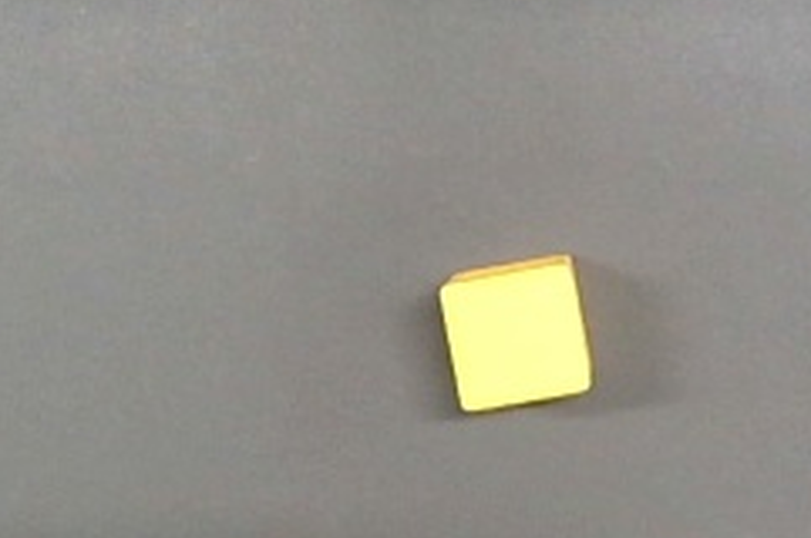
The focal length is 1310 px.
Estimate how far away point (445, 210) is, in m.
0.54
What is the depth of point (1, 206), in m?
0.55
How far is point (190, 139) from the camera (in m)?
0.54
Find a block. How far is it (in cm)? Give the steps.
Pixel: (513, 317)
Edge pixels: (504, 267), (528, 400)
Size in pixels = sqrt((528 - 504)^2 + (400 - 267)^2) = 135 px
True size: about 5.1 cm
Distance = focal length * true size / size in pixels = 1310 * 5.1 / 135 = 49.5 cm
